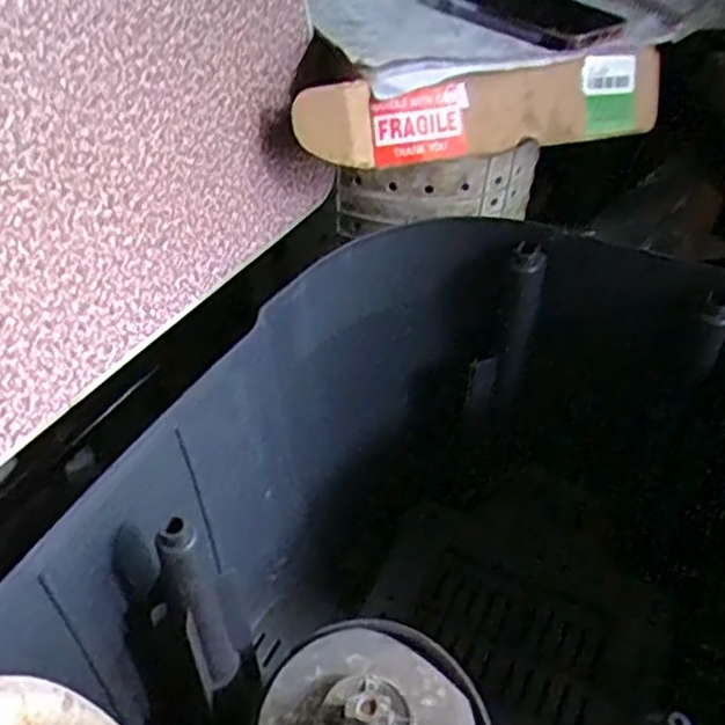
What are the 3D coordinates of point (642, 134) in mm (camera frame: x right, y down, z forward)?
(248, -202, 672)

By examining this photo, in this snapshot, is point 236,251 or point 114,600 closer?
point 114,600

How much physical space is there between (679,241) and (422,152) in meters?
0.538

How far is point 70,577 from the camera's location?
416 millimetres

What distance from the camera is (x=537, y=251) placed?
0.625 m

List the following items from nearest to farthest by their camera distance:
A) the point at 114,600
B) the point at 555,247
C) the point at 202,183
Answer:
1. the point at 114,600
2. the point at 202,183
3. the point at 555,247

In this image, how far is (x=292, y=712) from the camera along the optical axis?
0.481 meters

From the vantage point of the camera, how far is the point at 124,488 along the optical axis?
0.441m

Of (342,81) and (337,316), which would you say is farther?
(337,316)

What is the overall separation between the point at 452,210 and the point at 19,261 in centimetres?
38.8

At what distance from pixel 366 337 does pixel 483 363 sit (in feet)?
0.380

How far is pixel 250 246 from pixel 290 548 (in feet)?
0.894

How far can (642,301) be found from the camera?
2.057 ft

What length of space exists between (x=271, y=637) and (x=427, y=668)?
0.197m

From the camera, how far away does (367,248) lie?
0.625 m

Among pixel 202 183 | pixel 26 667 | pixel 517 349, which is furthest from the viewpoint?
pixel 517 349

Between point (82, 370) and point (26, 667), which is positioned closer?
point (26, 667)

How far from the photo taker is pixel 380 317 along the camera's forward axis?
2.260 feet

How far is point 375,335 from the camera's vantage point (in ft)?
2.306

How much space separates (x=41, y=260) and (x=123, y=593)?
0.675 ft

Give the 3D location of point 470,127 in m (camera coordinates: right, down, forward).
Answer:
(0.086, -0.187, 0.602)

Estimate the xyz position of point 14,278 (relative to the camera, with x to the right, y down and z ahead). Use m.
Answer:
(-0.194, -0.047, 0.422)

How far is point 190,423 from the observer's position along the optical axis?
48.1 cm
